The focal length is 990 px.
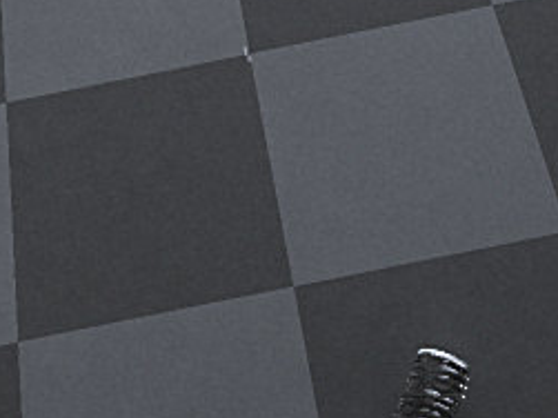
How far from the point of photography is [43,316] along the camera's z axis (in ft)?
0.639

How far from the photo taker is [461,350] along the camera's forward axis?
0.603ft

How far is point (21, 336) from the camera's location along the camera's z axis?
19.4 centimetres

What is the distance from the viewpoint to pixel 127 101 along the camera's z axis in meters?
0.212

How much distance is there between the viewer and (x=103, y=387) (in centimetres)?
18.8

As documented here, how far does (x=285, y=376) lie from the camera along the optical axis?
185mm

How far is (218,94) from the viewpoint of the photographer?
210 mm
